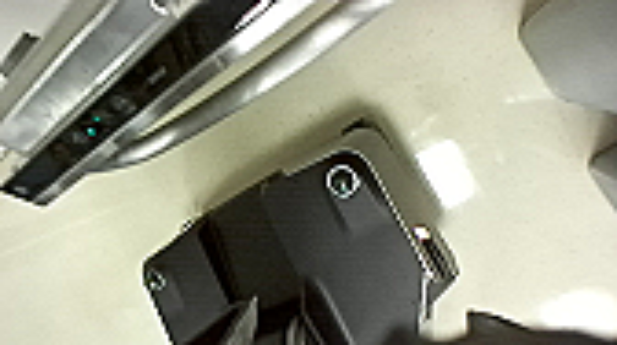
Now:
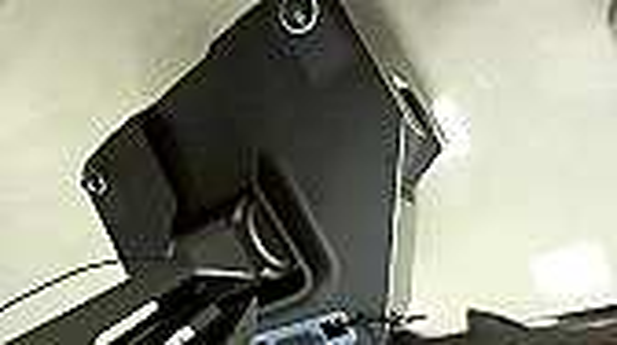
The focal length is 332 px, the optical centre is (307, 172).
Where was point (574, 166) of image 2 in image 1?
[566, 279]
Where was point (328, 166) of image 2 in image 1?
[363, 300]
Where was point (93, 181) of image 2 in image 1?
[153, 280]
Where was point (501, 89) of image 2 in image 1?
[502, 212]
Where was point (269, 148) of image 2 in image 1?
[314, 278]
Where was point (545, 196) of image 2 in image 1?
[542, 302]
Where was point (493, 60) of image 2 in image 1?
[495, 188]
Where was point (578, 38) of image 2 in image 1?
[564, 178]
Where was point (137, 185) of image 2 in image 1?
[194, 288]
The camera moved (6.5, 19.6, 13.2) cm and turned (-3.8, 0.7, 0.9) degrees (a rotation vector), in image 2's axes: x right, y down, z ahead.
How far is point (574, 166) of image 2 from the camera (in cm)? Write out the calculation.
In image 1: (566, 279)
Lens distortion: small
With the camera's turn undone = (566, 279) rotated by (3.8, -0.7, -0.9) degrees = (556, 250)
Disparity in y = 250 − 166 = 84 px
Pixels from centre = 250 − 172 = 78 px
Depth = (focal length × move down − pixels from centre × move ahead) ÷ disparity = (332 × 19.6 − 78 × 13.2) ÷ 84 = (6507.2 − 1029.6) ÷ 84 = 5477.6 ÷ 84 = 65.2 cm
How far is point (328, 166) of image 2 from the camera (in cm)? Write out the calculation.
In image 1: (363, 300)
Lens distortion: small
With the camera's turn undone = (363, 300) rotated by (3.8, -0.7, -0.9) degrees = (359, 274)
Disparity in y = 274 − 166 = 108 px
Pixels from centre = 274 − 172 = 102 px
Depth = (focal length × move down − pixels from centre × move ahead) ÷ disparity = (332 × 19.6 − 102 × 13.2) ÷ 108 = (6507.2 − 1346.4) ÷ 108 = 5160.8 ÷ 108 = 47.8 cm
